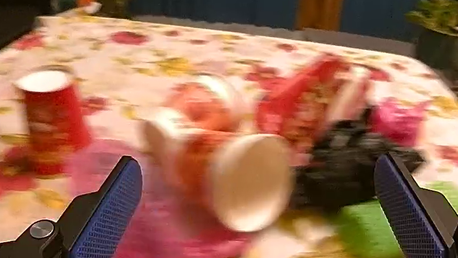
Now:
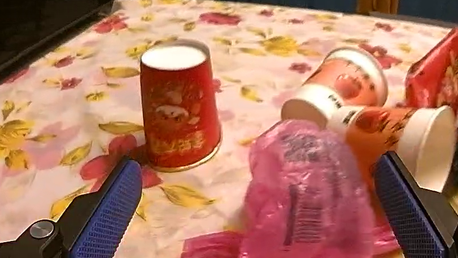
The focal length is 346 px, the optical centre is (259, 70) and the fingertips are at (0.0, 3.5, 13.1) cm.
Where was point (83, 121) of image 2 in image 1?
out of view
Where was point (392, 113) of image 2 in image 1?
[225, 137]
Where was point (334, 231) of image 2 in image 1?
[133, 236]
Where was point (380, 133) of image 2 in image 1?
[205, 155]
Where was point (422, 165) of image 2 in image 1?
[235, 188]
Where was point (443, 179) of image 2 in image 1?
[272, 202]
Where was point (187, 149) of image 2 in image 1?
[57, 159]
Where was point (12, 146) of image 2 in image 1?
out of view
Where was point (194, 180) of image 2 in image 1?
[61, 187]
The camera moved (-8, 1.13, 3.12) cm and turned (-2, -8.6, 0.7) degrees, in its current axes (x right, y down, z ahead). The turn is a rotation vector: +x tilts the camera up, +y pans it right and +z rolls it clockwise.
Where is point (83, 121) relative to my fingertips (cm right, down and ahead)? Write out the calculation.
In image 1: out of view, so can't triangulate
Depth ≈ 29.8 cm
Right of the camera ≈ -16.8 cm
Down from the camera ≈ 4.8 cm
Offset = (right, down, depth) − fingertips = (-16.8, 4.8, 29.8) − (0.0, 3.5, 13.1) = (-16.8, 1.3, 16.7) cm
Between the fingers? no
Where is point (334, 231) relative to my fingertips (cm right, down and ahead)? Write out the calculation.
In image 1: (133, 236)
Lens distortion: too large to triangulate
Depth ≈ 14.9 cm
Right of the camera ≈ 3.6 cm
Down from the camera ≈ 7.6 cm
Offset = (right, down, depth) − fingertips = (3.6, 7.6, 14.9) − (0.0, 3.5, 13.1) = (3.6, 4.1, 1.8) cm
Between the fingers? no
